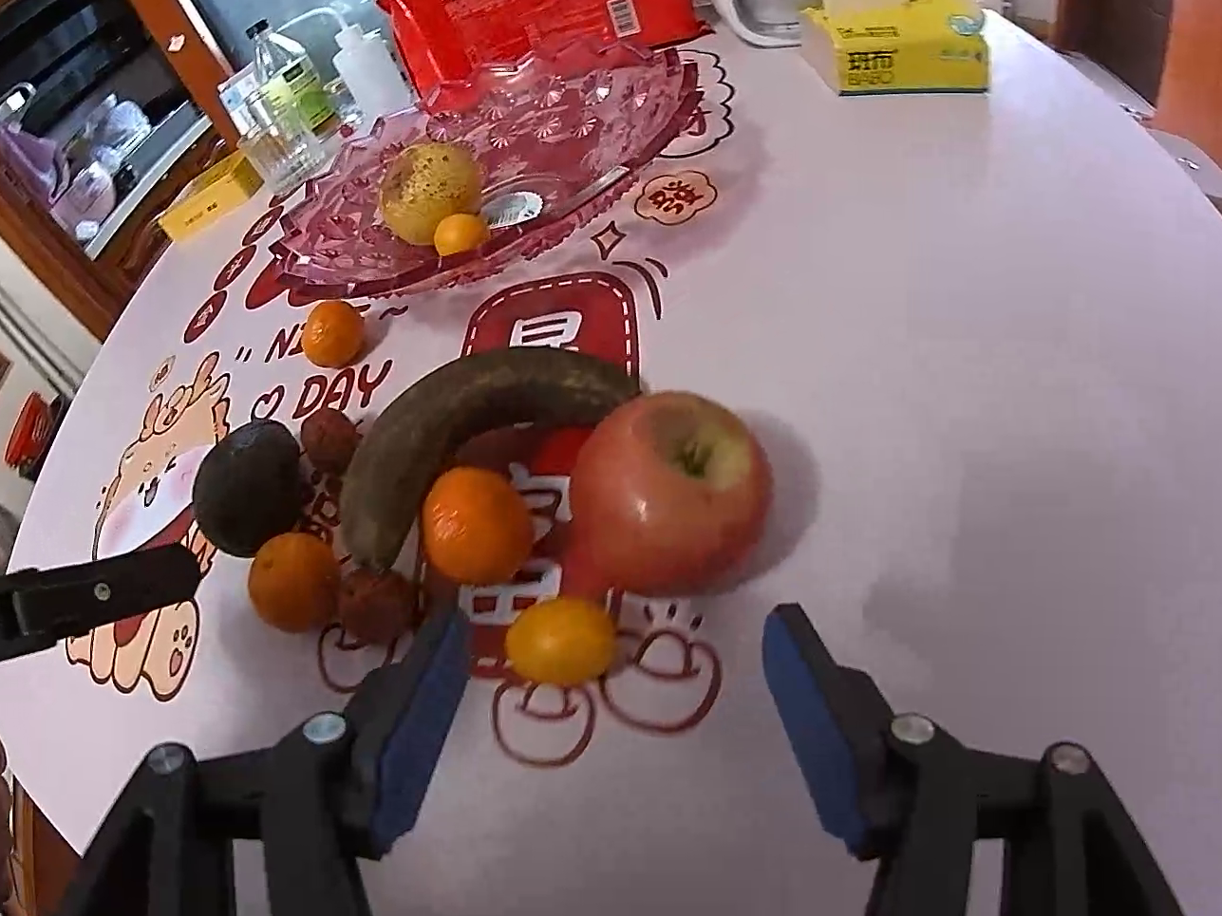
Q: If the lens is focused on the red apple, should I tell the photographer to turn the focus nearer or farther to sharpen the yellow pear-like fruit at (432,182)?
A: farther
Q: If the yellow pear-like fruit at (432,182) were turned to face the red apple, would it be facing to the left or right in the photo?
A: right
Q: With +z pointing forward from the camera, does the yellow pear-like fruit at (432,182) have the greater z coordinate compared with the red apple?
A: yes
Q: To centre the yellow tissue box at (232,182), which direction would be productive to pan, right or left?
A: left
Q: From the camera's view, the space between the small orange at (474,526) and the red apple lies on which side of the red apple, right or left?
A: left
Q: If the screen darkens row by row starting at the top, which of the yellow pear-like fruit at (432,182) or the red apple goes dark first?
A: the yellow pear-like fruit
